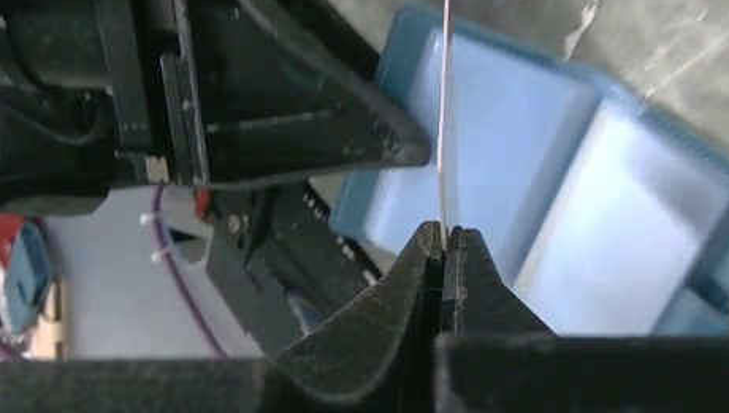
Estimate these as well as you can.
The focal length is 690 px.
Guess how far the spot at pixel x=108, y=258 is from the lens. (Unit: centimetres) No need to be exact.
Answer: Maybe 67cm.
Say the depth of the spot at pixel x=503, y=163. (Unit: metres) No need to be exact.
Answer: The spot at pixel x=503, y=163 sits about 0.26m away.
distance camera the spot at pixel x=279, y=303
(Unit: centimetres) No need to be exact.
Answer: About 43cm from the camera.
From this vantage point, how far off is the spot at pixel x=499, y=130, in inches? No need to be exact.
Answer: It's 10in away.
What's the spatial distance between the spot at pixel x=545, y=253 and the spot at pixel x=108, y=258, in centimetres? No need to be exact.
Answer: The distance is about 51cm.
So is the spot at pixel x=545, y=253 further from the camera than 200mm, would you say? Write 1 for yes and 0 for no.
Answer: 1
